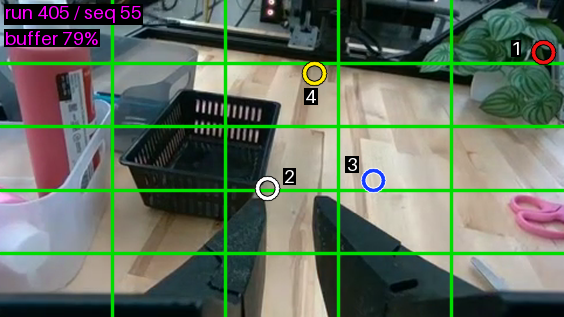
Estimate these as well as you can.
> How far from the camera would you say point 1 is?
23.3 inches
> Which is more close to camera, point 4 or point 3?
point 3
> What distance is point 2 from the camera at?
14.5 inches
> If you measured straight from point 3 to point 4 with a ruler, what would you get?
12.4 inches
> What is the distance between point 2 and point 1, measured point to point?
19.8 inches
